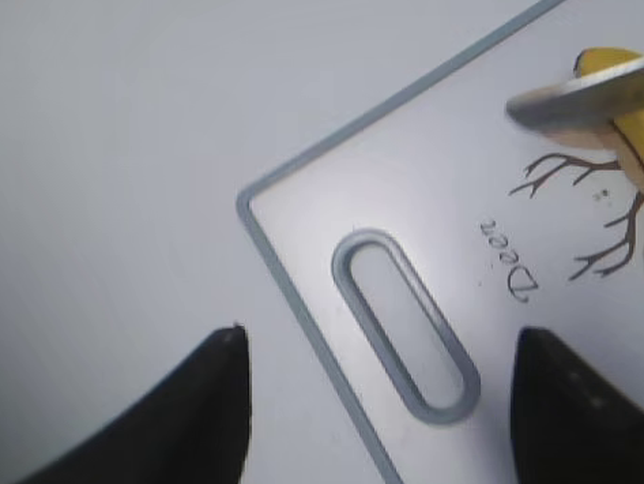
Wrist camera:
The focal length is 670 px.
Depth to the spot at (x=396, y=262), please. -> ~351mm
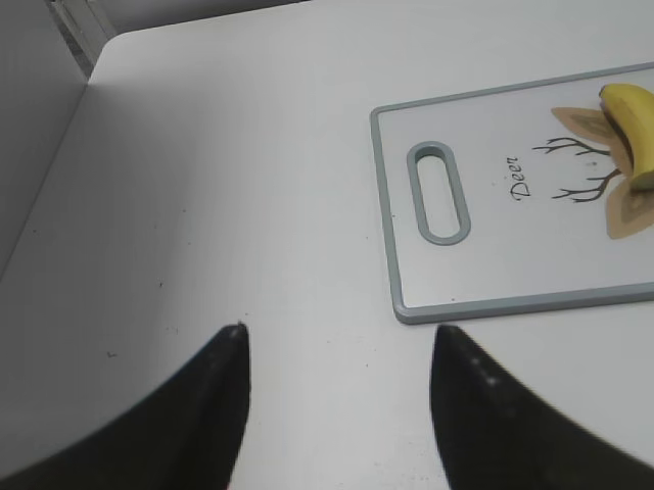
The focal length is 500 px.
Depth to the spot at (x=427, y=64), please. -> ~513mm
